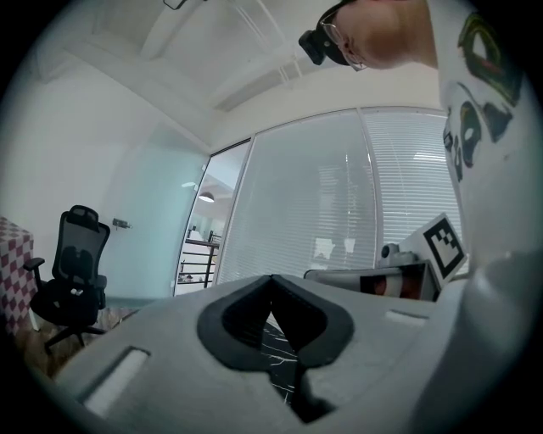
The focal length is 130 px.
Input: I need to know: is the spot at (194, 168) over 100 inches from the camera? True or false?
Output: False.
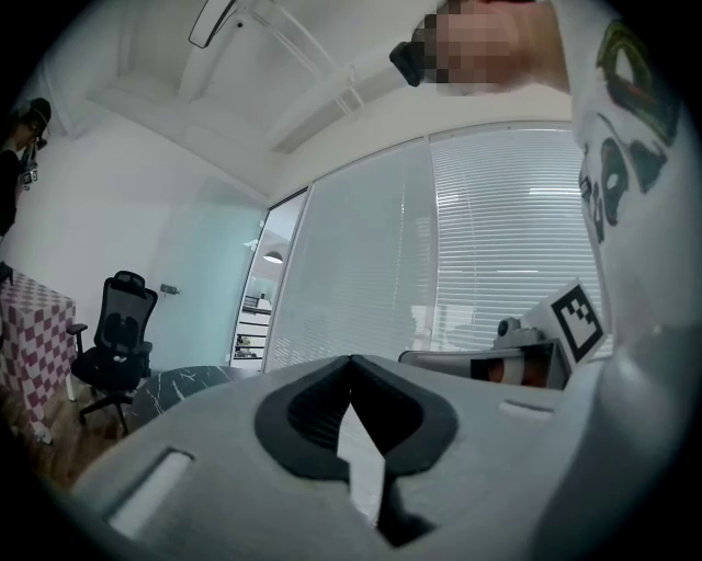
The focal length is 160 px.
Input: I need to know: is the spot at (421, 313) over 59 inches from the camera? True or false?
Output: False.
